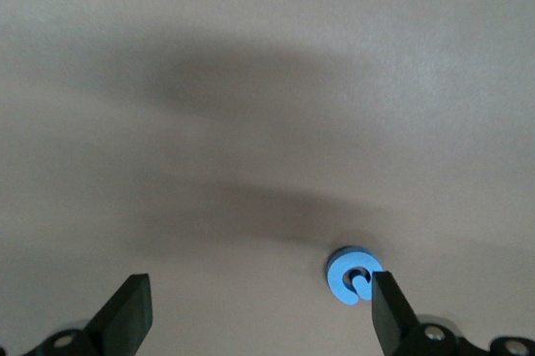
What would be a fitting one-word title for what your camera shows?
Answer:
Curl
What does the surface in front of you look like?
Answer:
It is a plain, smooth grey surface with soft, blurry shadows across it.
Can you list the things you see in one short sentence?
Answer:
I see a small blue curled piece shaped like a rounded letter or number, and the two black fingers of my gripper.
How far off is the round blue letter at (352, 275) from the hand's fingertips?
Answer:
72 mm.
